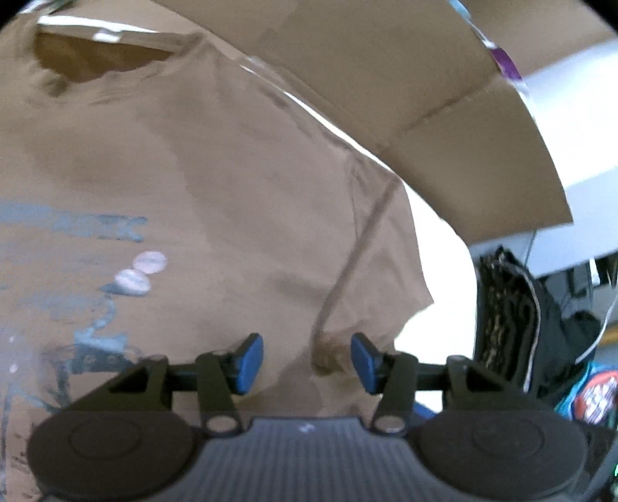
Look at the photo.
How far from the camera would you say the brown T-shirt seen at x=216, y=185 is? Measure in cm.
Answer:
18.3 cm
How far from the camera would you say the point at x=174, y=238 is? Measure in cm.
Answer:
15.7 cm
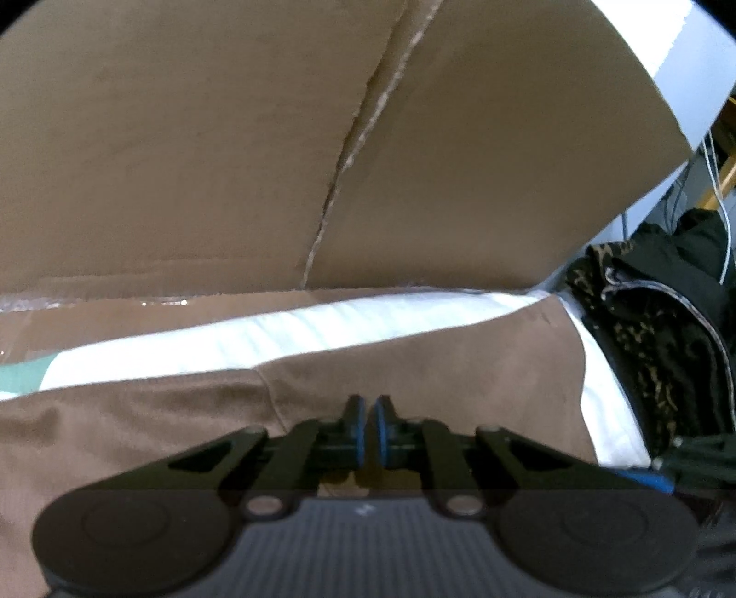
How far from the camera would you say the brown garment seen at x=414, y=368 is? Measure in cm.
Answer:
17.9 cm
How far from the camera would you say the tall cardboard sheet seen at x=183, y=152 is? Measure in cm.
Answer:
12.4 cm
